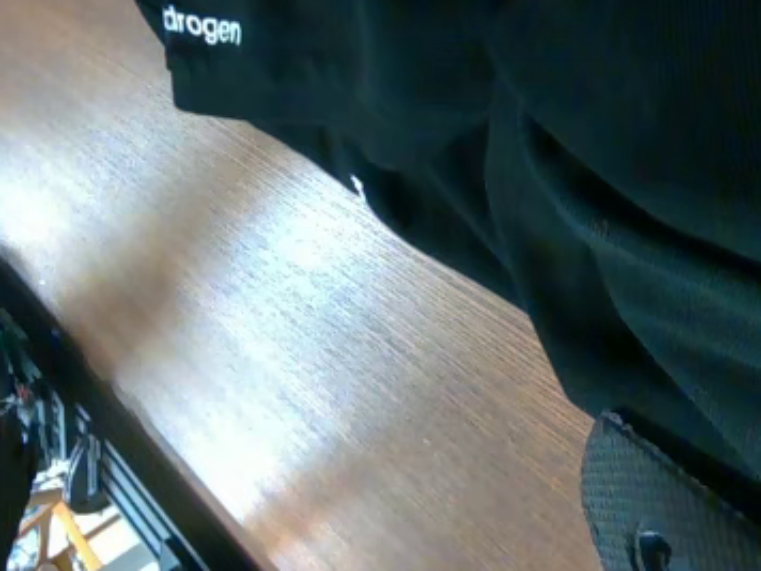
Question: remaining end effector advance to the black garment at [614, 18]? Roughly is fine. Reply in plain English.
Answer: To be level with the black garment at [614, 18], the gripper must still advance 3 inches.

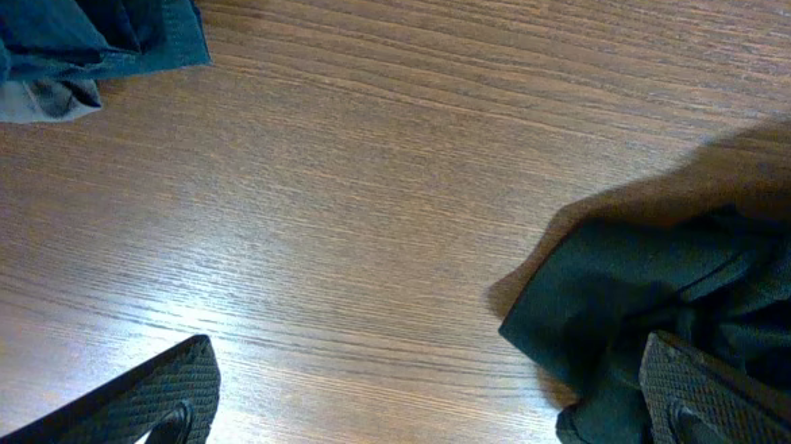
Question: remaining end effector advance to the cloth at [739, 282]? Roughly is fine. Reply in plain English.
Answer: To be level with the cloth at [739, 282], the gripper must still advance 4 inches.

